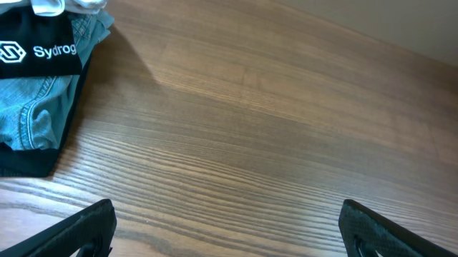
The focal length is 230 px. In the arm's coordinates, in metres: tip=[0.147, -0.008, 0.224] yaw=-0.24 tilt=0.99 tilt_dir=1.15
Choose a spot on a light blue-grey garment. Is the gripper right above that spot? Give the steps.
Light blue-grey garment: at (30, 117)
Going straight down, the gripper lands at: (176, 243)
Gap right in the picture ~ -0.183 m
Gap up in the picture ~ 0.120 m
Picture right, in the arm's axes = (cos(yaw), sin(yaw)) = (cos(-0.24), sin(-0.24)) = (0.971, -0.238)
Picture up, in the arm's axes = (-sin(yaw), cos(yaw)) = (0.238, 0.971)
Move = gap right * picture right + gap up * picture up = -0.183 * (0.971, -0.238) + 0.120 * (0.238, 0.971) = (-0.149, 0.160) m
Goal = tip + move = (0.147, -0.008) + (-0.149, 0.160) = (-0.002, 0.152) m
Length of the move = sqrt((-0.149)**2 + 0.160**2) = 0.219 m
Lined up (within 0.02 m)? 0.219 >= 0.02, so no
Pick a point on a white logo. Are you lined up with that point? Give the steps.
White logo: at (37, 52)
Going straight down, the gripper lands at: (176, 243)
Gap right in the picture ~ -0.191 m
Gap up in the picture ~ 0.191 m
Picture right, in the arm's axes = (cos(yaw), sin(yaw)) = (cos(-0.24), sin(-0.24)) = (0.971, -0.238)
Picture up, in the arm's axes = (-sin(yaw), cos(yaw)) = (0.238, 0.971)
Move = gap right * picture right + gap up * picture up = -0.191 * (0.971, -0.238) + 0.191 * (0.238, 0.971) = (-0.140, 0.231) m
Goal = tip + move = (0.147, -0.008) + (-0.140, 0.231) = (0.007, 0.223) m
Length of the move = sqrt((-0.140)**2 + 0.231**2) = 0.270 m
Lined up (within 0.02 m)? 0.270 >= 0.02, so no
